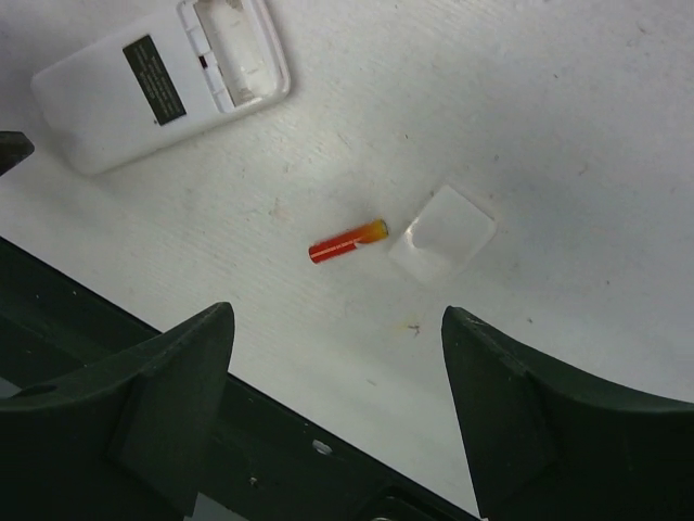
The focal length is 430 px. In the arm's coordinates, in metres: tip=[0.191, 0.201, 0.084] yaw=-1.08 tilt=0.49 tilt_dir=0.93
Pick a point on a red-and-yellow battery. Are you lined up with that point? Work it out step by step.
Red-and-yellow battery: pixel (372, 232)
Going straight down, the gripper lands at: (371, 236)
Gap right in the image ≈ 0.000 m
Gap up in the image ≈ 0.002 m
Image right, in the arm's axes = (cos(yaw), sin(yaw)) = (cos(-1.08), sin(-1.08)) = (0.471, -0.882)
Image up, in the arm's axes = (-sin(yaw), cos(yaw)) = (0.882, 0.471)
Move = gap right × image right + gap up × image up = 0.000 × (0.471, -0.882) + 0.002 × (0.882, 0.471) = (0.002, 0.001) m
Goal = tip + move = (0.191, 0.201) + (0.002, 0.001) = (0.193, 0.202) m
Length of the move = √(0.002² + 0.001²) = 0.002 m
Lined up (within 0.02 m)? 0.002 < 0.02, so yes
